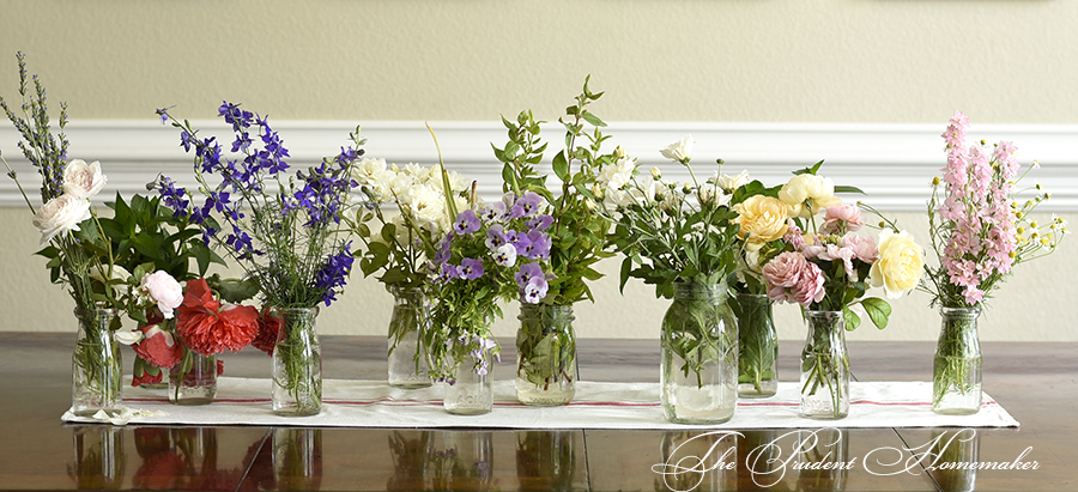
From this vantage point, how far off is the white table runner at column 573, row 413? Round it.
Approximately 181 cm
depth from camera for the glass mason jar at column 700, row 356
Round it.
Approximately 171 cm
How far from the camera would you say the yellow rose at column 897, row 263 is? Round it.
Approximately 170 cm
Tell me the distance from the viewpoint to the spot at pixel column 974, row 219. Round it.
Approximately 172 cm
How distant is the flower arrangement at column 564, row 231 from the white table runner at column 573, row 413? Round it.
Approximately 24 cm
How far from the pink delphinium at column 976, row 212 is the yellow rose at column 897, row 263? Round it.
Approximately 12 cm
How far is the spot at pixel column 974, row 219 away from the glass mason jar at column 700, row 356? Round it.
Approximately 38 cm
depth of the flower arrangement at column 564, row 231
Round it.
Approximately 177 cm
